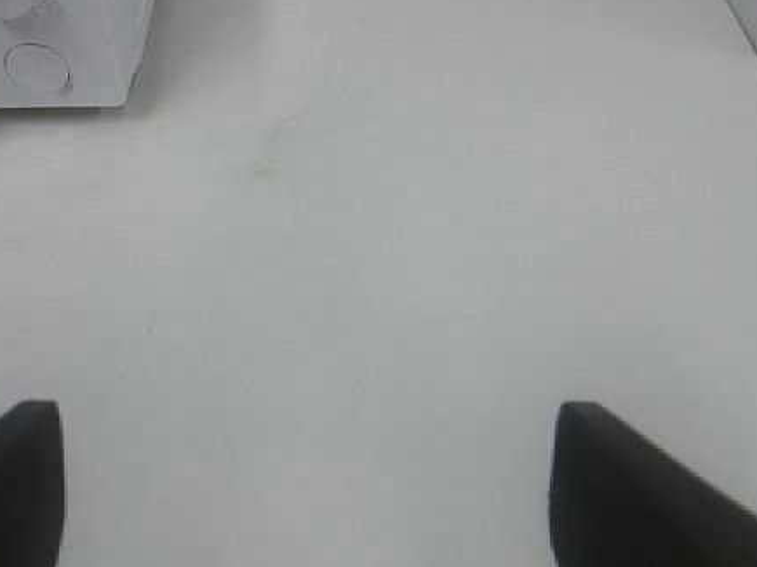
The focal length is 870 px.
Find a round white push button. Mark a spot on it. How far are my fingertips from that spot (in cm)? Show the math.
Where the fingertips would meet: pixel (311, 459), depth ≈ 12.0 cm
Round white push button: pixel (37, 68), depth ≈ 49.6 cm
Forward = object depth − fingertip depth = 49.6 − 12.0 = 37.6 cm
Right of the fingertips ≈ -15.5 cm
Down from the fingertips ≈ -12.6 cm
Straight-line distance = √(forward² + right² + down²) = √(37.6² + (-15.5)² + (-12.6)²) = 42.6 cm
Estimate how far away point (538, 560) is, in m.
0.35
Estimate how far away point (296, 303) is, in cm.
43.5
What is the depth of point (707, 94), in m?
0.54
